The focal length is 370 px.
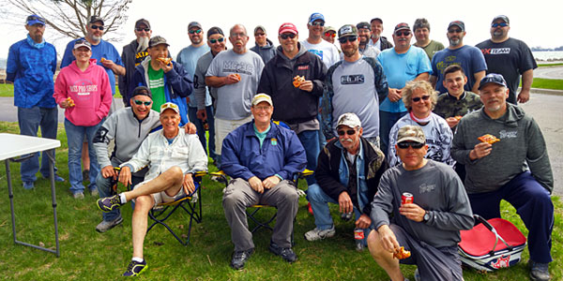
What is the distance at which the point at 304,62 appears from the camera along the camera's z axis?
4648mm

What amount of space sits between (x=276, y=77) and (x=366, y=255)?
235cm

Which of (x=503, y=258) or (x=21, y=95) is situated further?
(x=21, y=95)

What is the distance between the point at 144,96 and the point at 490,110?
365 cm

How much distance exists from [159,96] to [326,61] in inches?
94.9

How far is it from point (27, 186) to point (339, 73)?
4.89 metres

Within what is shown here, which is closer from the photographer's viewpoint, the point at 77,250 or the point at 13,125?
the point at 77,250

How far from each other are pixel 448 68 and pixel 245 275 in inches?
122

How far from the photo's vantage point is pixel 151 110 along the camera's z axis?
15.1 feet

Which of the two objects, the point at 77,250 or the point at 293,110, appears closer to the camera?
the point at 77,250

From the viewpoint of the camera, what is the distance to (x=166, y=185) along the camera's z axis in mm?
3760

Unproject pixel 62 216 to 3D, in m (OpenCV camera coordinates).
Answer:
(-2.73, 0.95, 4.62)

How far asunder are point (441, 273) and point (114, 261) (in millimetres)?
2975

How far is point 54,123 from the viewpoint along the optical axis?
5.78 m

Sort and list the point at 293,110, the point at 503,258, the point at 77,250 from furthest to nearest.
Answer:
the point at 293,110
the point at 77,250
the point at 503,258

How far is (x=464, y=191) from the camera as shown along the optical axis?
2820mm

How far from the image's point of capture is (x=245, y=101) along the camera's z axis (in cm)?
504

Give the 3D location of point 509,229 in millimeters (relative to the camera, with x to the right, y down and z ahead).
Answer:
(2054, 800, 3352)

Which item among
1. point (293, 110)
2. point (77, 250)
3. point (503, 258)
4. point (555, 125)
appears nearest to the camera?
point (503, 258)

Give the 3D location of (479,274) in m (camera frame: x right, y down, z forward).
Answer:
(1.73, 1.18, 3.24)

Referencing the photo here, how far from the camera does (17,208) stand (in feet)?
16.1

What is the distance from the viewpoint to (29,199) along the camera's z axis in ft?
16.9

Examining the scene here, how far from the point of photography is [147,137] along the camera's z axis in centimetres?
423
